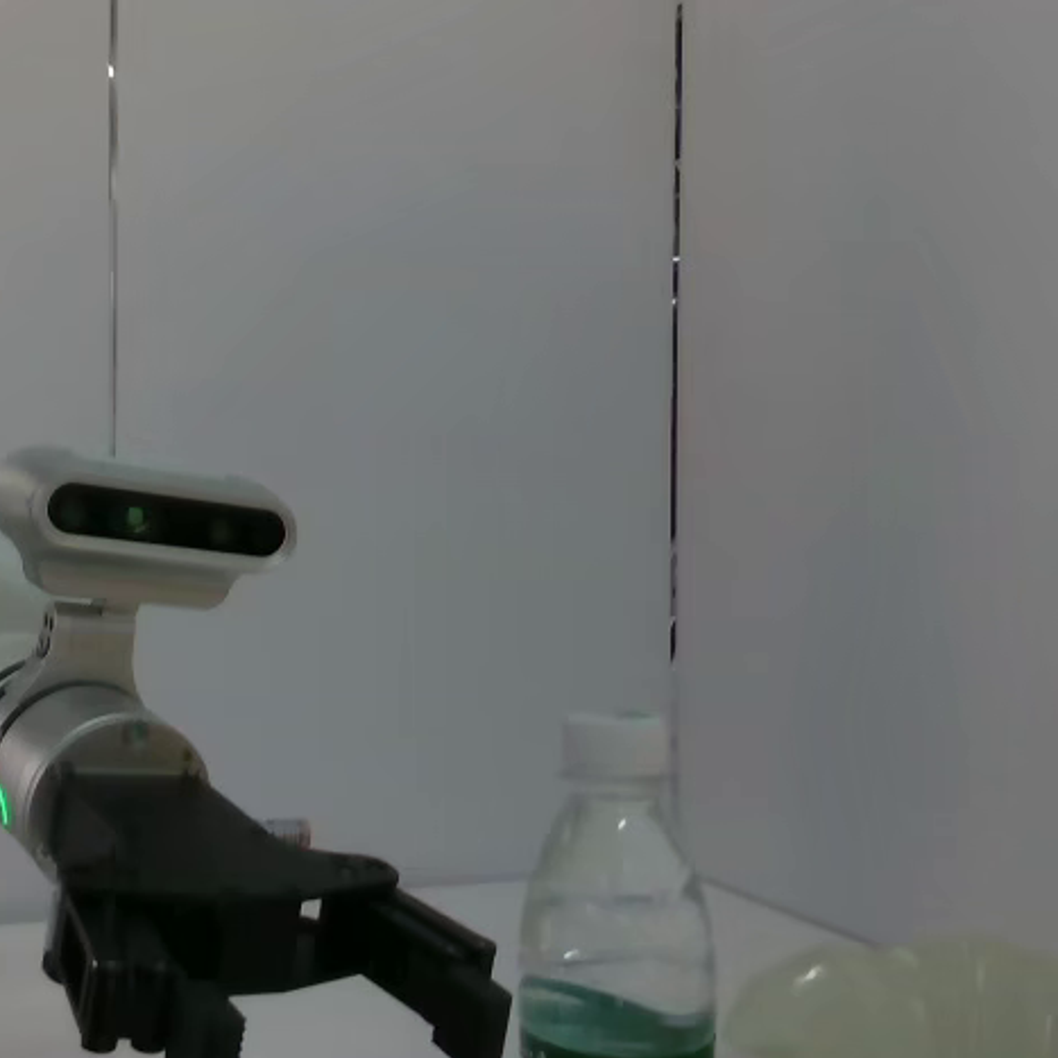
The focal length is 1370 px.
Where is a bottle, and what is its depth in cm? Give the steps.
Position in the image: (617, 961)
Edge pixels: (526, 900), (703, 900)
Span in pixels = 703 - 526 = 177 px
Real span ≈ 5.2 cm
Distance = focal length · real span / span in pixels = 1370 · 5.2 / 177 = 40.2 cm
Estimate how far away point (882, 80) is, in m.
0.779
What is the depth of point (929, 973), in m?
0.576
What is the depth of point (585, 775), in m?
0.406
